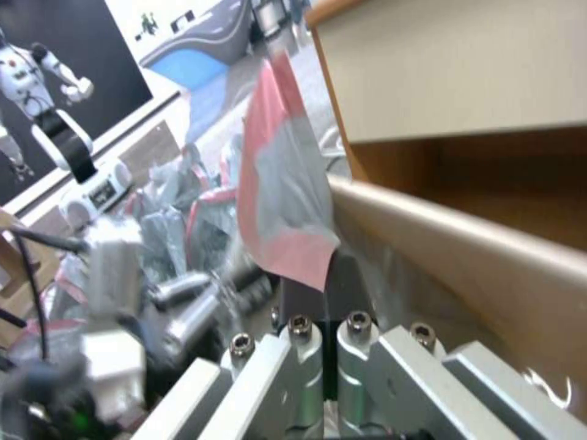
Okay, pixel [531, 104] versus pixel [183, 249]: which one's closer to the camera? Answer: Pixel [531, 104]
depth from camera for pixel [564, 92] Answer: About 11.8 inches
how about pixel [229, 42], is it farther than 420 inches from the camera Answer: No
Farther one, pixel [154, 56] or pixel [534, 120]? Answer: Pixel [154, 56]
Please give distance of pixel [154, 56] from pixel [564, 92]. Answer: About 243.7 inches
